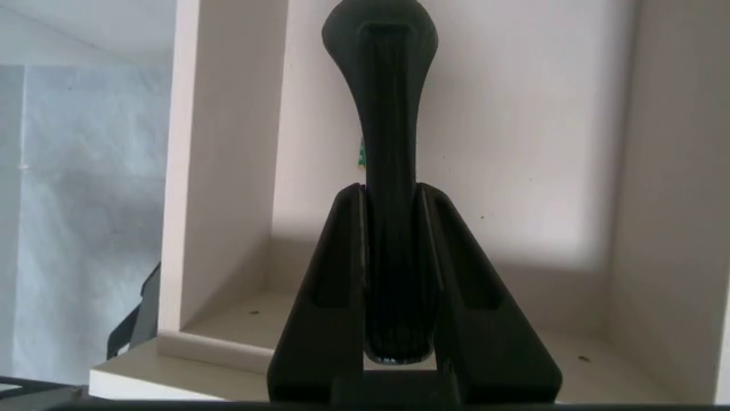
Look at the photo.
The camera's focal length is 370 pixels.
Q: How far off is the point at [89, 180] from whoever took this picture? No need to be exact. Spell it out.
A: Eighty-seven centimetres
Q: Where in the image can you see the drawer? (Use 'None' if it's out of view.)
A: [227, 171]
